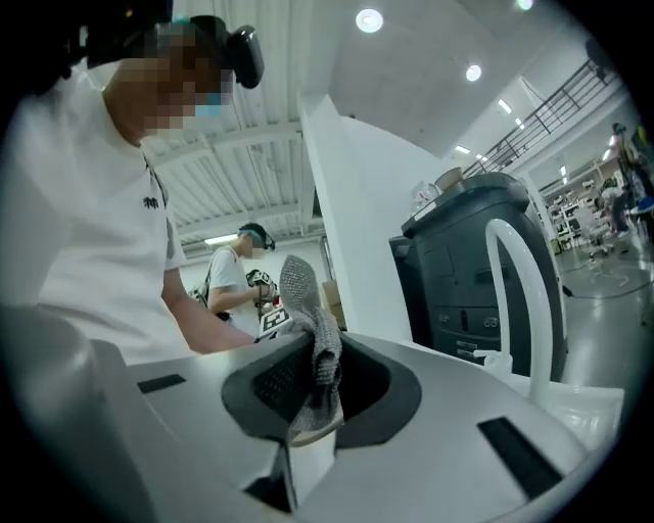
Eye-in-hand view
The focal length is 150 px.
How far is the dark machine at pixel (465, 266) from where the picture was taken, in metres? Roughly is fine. About 0.4 metres.
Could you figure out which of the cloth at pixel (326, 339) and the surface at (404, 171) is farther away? The surface at (404, 171).
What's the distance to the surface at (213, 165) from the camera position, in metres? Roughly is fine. About 1.6 metres.
